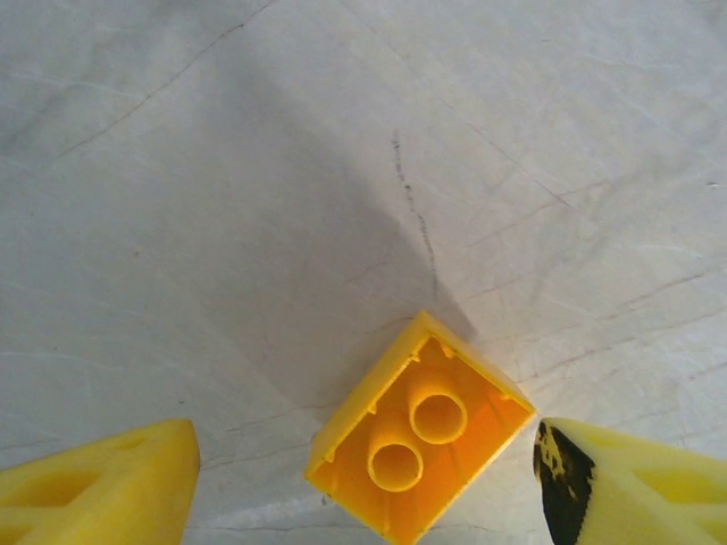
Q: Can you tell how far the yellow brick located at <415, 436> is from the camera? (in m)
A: 0.110 metres
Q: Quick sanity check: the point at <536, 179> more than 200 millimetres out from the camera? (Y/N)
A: N
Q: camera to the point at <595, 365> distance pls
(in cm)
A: 12.2 centimetres
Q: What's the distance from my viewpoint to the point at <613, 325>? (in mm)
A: 121 millimetres
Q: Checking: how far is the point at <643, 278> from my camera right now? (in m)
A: 0.119 metres
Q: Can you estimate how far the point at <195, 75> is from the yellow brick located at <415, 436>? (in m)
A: 0.109 metres
